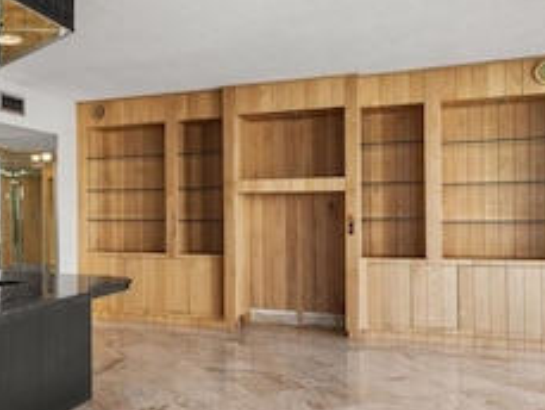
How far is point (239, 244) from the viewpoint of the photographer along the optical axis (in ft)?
26.0

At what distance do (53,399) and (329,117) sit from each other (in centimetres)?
503

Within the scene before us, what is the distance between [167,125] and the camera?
8.18 m

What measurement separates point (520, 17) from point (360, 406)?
3.19 metres

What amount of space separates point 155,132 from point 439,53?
137 inches

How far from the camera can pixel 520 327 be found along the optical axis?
24.1 feet

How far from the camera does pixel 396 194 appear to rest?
26.2ft

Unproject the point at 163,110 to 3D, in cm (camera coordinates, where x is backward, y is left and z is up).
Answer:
(-817, 137, 114)

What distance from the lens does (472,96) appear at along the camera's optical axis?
7445 millimetres

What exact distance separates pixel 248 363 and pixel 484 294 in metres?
2.62

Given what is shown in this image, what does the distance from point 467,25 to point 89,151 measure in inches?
183

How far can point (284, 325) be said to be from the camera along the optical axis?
832 centimetres

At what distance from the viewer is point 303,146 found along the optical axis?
325 inches

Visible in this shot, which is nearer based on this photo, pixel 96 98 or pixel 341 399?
pixel 341 399

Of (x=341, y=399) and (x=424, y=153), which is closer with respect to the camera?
(x=341, y=399)

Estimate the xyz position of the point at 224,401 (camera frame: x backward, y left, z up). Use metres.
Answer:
(-4.86, 0.37, -1.41)

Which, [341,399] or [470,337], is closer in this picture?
[341,399]

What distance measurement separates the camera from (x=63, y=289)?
4148mm

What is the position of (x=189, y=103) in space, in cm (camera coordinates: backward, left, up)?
(-813, 104, 121)

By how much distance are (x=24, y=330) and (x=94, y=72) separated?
11.8 ft

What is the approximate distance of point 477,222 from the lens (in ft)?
25.6
